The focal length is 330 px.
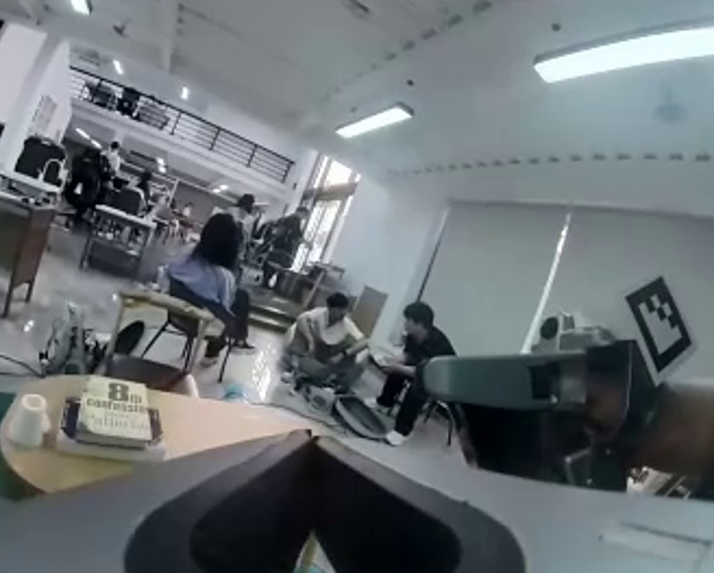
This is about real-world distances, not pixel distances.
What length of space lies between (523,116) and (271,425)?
3.142m

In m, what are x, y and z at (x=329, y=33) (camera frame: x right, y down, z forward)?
(-0.168, -2.134, 2.350)

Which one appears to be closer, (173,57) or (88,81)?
(173,57)

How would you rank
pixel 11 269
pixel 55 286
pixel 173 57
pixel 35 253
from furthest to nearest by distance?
pixel 173 57 → pixel 55 286 → pixel 35 253 → pixel 11 269

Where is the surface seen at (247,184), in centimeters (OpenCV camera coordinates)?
(-174.3, -166.0, 493.0)

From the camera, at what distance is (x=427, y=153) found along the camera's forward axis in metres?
4.239

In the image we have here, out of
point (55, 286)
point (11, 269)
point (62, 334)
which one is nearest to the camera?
point (62, 334)

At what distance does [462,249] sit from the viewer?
4304 millimetres

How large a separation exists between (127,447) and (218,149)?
504.9cm

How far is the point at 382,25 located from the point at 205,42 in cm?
207.2

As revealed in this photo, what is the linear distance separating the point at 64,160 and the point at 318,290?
420.9cm

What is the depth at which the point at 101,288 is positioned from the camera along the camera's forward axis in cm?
280.0

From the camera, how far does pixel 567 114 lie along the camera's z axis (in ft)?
7.789

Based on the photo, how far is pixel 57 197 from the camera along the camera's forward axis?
10.552ft

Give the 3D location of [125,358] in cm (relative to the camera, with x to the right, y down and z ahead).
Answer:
(-94.0, 30.6, 113.0)

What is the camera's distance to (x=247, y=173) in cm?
483.7

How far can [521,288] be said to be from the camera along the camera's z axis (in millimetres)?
3535

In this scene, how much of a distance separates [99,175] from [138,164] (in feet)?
2.828

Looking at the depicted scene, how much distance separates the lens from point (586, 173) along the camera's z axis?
2.975 metres

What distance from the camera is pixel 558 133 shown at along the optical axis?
2.697 meters

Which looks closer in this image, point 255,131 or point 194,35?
point 194,35

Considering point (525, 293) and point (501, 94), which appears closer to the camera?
point (501, 94)

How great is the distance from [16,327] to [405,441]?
2968 mm
